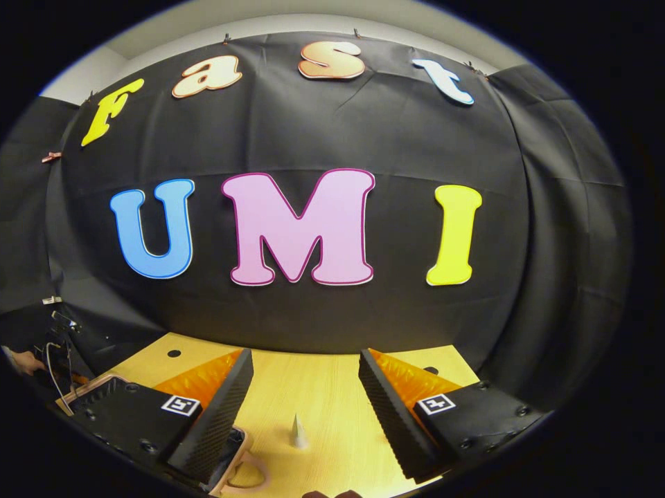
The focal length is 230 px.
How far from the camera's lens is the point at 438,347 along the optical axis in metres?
0.67

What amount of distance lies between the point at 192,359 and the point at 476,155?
115.1 centimetres

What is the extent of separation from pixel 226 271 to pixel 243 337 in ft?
0.90

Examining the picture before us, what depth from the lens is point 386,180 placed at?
19.95 inches

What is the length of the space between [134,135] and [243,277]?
64.8cm

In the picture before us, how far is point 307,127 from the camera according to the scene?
467mm

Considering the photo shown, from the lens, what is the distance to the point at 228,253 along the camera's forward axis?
52.4 centimetres

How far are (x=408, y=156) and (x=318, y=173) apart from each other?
0.772 feet

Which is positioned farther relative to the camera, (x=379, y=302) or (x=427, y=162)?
(x=379, y=302)

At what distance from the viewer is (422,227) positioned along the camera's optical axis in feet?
1.76

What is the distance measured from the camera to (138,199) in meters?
0.45

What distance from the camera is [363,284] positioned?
0.56 meters

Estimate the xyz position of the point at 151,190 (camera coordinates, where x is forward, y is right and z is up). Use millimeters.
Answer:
(455, -506, 199)

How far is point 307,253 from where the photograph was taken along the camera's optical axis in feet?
1.75

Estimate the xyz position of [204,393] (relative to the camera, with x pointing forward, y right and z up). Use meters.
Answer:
(0.070, -0.057, -0.078)

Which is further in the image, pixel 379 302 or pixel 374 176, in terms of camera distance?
pixel 379 302

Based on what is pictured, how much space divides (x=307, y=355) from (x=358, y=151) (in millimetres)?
702

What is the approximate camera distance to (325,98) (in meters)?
0.46

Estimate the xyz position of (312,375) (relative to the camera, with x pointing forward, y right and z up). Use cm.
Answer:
(55.4, -4.7, -42.2)

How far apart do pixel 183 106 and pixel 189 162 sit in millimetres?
232
